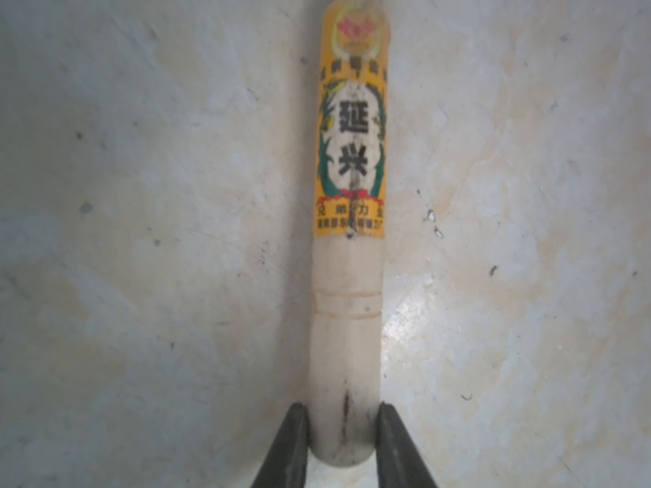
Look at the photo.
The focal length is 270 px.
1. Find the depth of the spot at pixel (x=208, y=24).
Roughly 0.087 meters.
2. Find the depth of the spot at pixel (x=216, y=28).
Roughly 0.088 meters.
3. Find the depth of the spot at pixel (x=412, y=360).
Roughly 0.105 meters.
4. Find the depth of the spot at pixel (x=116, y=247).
Roughly 0.083 meters.
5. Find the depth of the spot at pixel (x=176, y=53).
Roughly 0.086 meters.
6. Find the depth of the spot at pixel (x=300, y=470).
Roughly 0.070 meters.
